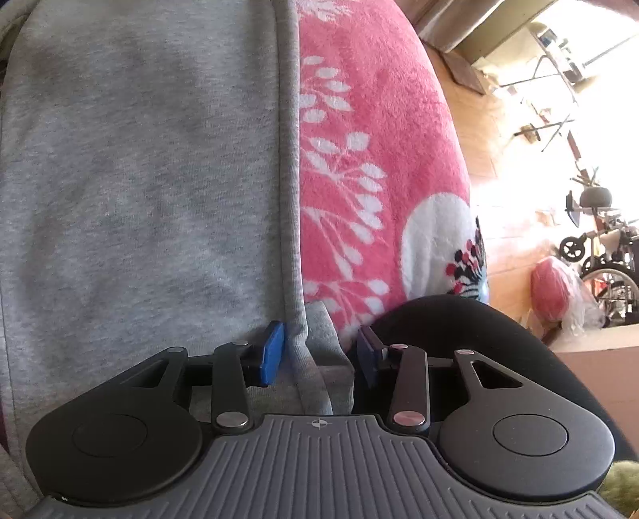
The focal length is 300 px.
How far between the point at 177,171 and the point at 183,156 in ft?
0.03

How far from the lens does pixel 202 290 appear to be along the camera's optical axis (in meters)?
0.14

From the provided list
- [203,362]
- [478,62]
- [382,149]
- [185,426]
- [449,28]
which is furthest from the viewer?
[478,62]

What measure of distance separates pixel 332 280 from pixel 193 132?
119mm

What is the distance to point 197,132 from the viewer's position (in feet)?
0.50

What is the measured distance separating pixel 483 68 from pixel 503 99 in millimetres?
258

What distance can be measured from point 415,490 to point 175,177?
166mm

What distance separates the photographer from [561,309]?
0.95 m

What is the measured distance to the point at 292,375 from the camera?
0.14m

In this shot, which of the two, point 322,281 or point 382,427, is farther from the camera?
point 322,281

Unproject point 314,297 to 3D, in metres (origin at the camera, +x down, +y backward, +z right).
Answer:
(0.019, -0.162, -0.005)

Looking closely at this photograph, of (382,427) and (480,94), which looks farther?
(480,94)

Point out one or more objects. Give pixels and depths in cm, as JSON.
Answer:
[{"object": "pink flowered bedspread", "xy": [380, 168], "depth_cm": 19.9}]

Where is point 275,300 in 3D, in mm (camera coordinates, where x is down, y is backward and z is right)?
(20, -155, -25)

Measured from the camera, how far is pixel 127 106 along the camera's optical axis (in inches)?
5.39

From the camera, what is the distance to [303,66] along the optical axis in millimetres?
193

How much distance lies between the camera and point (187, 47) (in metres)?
0.16

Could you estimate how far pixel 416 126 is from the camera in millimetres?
226
